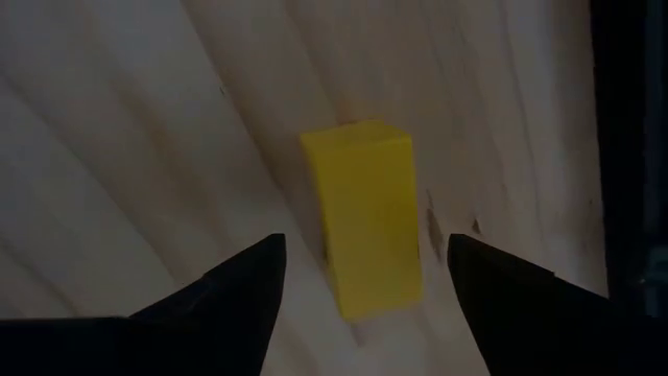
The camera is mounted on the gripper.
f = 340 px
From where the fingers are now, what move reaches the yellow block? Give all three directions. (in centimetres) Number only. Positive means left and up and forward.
[+0.2, +1.6, -0.8]
